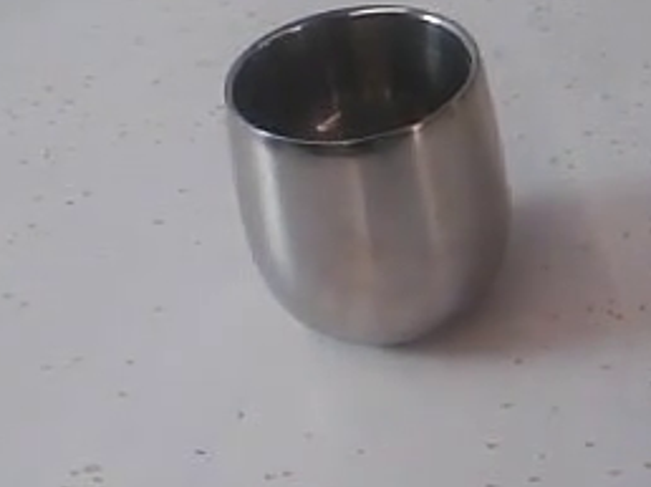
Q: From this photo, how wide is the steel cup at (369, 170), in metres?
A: 0.071 metres.
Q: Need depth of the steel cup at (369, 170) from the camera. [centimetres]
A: 30.5 centimetres.
